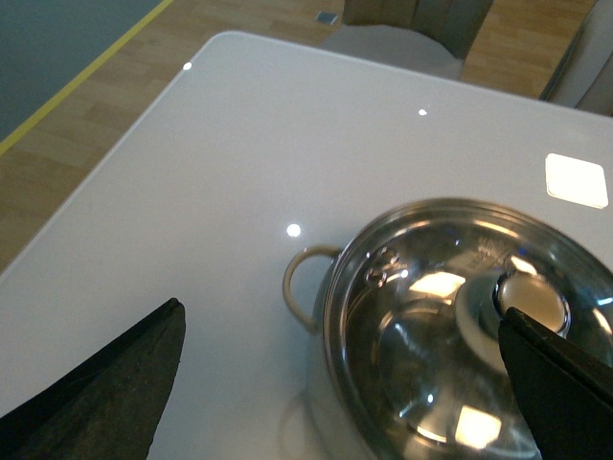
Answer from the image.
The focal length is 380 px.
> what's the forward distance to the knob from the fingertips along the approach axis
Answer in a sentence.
The forward offset of the knob from the gripper's fingertips along the approach axis is 9.1 centimetres.
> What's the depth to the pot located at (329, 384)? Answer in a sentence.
From the viewpoint of this photo, the pot is 25.5 centimetres away.
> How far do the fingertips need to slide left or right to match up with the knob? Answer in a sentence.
The lateral shift required before the jaws line up with the knob is 12.1 centimetres to the right.
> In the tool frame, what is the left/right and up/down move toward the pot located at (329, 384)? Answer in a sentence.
To center the pot located at (329, 384) on the tool axis, the gripper moves 0.8 centimetres to the right and 14.4 centimetres down.
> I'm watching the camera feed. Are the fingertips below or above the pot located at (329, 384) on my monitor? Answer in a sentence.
The fingertips appear above the pot located at (329, 384) in the picture.
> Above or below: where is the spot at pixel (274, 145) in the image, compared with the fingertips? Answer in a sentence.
The spot at pixel (274, 145) appears above the fingertips in the image.
